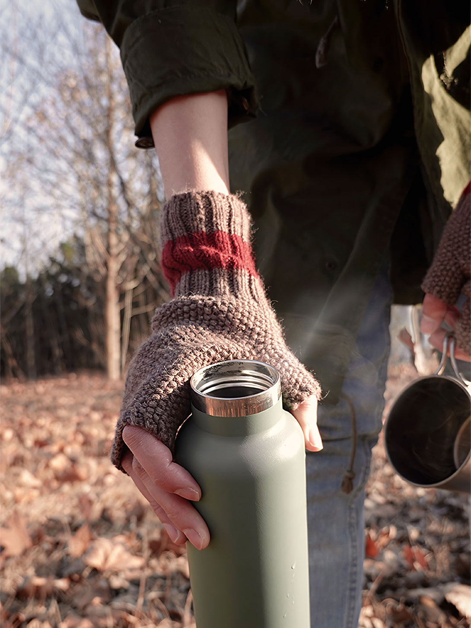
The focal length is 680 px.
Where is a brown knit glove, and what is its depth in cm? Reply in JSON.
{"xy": [205, 317], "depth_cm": 46.4}
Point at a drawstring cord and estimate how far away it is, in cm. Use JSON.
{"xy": [353, 453], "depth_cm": 62.5}
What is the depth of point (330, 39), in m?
0.58
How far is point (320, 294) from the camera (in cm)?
62.2
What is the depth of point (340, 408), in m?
0.62
